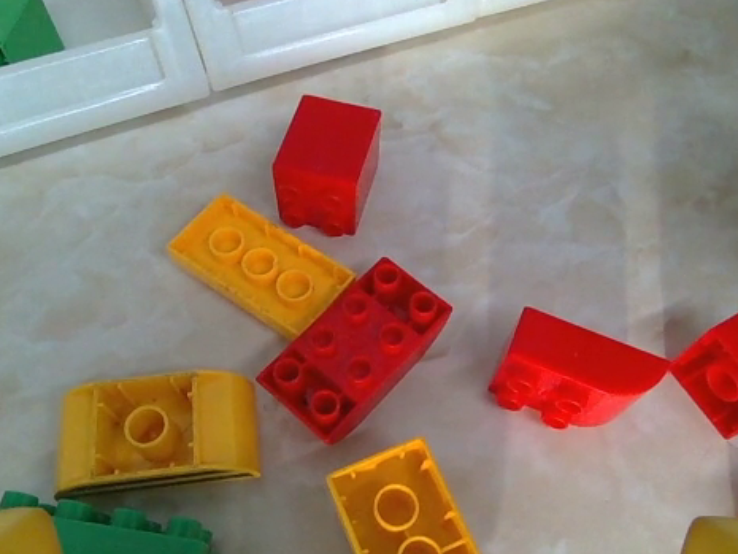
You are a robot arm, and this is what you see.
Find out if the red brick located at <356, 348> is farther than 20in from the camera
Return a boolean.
false

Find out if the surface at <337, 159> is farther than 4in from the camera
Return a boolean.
true

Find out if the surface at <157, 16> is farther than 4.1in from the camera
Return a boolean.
true

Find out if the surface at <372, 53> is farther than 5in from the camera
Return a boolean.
true

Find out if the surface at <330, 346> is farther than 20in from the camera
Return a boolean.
false

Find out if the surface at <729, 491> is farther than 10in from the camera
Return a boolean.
false

